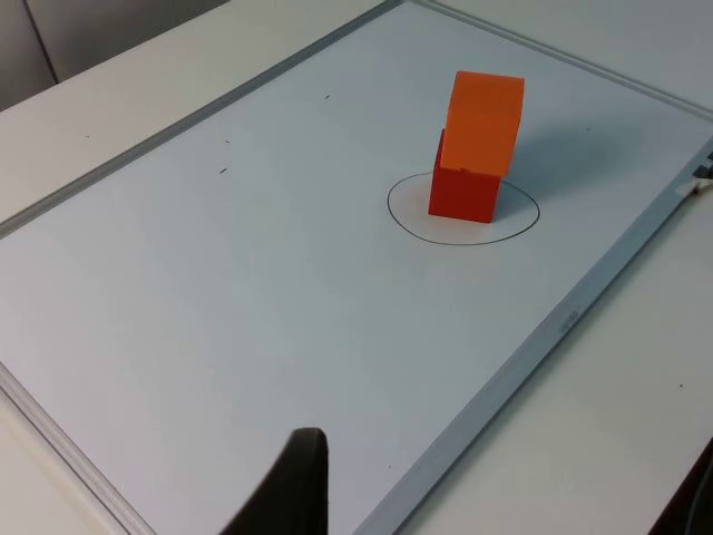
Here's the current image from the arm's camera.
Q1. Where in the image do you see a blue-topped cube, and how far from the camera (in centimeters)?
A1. Blue-topped cube not found

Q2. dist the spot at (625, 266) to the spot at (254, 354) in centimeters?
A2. 28.0

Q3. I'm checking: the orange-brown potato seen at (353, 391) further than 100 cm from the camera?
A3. Orange-brown potato not found

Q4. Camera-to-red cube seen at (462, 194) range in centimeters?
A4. 51.4

